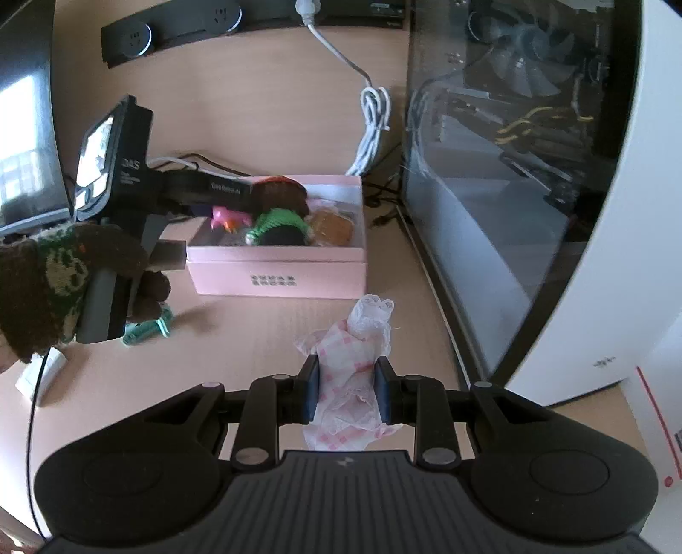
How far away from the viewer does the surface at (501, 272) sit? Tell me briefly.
Roughly 0.206 m.
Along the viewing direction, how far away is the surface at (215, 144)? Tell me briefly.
That's 0.453 m.
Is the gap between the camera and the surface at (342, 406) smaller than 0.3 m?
Yes
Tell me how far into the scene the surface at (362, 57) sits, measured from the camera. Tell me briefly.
Approximately 0.380 m.
